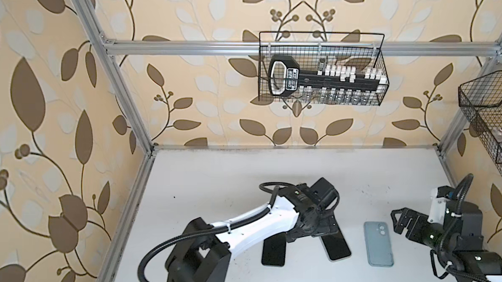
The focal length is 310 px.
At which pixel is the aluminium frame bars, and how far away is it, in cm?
(111, 50), 94.2 cm
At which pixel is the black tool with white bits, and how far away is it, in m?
(285, 76), 0.848 m
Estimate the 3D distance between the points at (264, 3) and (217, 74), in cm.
27.2
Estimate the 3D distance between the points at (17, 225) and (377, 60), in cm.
101.1
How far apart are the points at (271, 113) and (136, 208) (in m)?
0.585
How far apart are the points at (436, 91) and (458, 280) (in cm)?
72.6
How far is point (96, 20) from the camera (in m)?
0.889
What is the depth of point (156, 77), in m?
1.027
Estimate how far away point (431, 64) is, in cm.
98.5
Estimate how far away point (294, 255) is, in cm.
94.8
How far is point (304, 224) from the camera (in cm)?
66.0
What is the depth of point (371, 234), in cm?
98.7
